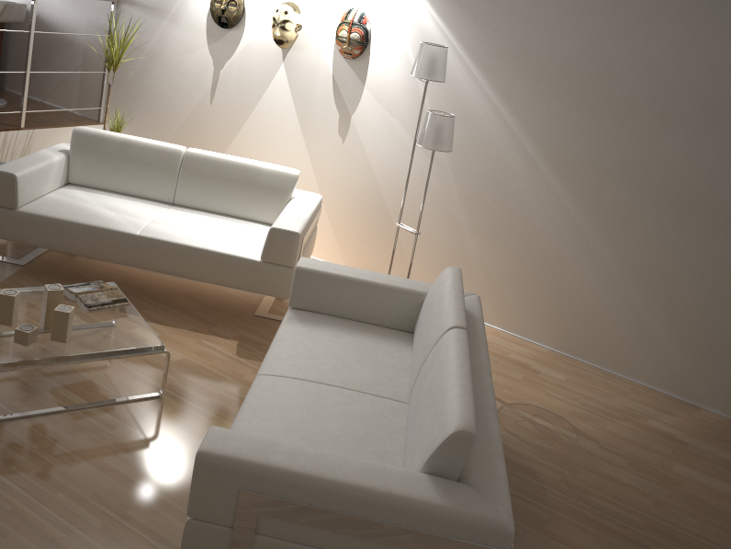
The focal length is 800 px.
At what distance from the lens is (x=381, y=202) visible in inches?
211

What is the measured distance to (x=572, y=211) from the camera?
15.5 ft

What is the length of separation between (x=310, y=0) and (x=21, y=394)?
10.3ft

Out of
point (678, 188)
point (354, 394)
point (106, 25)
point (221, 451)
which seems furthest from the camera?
point (106, 25)

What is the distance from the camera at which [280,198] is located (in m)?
4.91

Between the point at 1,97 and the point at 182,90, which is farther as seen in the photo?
the point at 1,97

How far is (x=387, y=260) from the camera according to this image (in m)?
5.43

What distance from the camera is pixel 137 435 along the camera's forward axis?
133 inches

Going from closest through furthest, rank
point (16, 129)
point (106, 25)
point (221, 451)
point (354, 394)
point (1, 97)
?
point (221, 451)
point (354, 394)
point (16, 129)
point (106, 25)
point (1, 97)

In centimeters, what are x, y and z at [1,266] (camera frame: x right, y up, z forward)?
(-208, 5, 461)

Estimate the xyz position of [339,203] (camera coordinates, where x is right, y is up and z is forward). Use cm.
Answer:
(-18, 48, 552)

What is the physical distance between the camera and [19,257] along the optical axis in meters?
4.77

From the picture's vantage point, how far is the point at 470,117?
193 inches

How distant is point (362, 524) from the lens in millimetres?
2337

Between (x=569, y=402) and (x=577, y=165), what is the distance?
4.32ft

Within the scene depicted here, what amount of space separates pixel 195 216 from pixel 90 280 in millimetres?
689

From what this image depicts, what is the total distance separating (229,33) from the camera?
5681 millimetres

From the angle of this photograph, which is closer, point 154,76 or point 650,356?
point 650,356

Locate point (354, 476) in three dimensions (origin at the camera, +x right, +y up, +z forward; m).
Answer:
(-0.03, -0.55, 2.36)

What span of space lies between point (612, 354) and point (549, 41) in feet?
6.05

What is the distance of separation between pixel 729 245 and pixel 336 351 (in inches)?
90.3

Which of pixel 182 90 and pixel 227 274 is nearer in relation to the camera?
pixel 227 274

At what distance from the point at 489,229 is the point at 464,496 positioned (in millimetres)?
2827
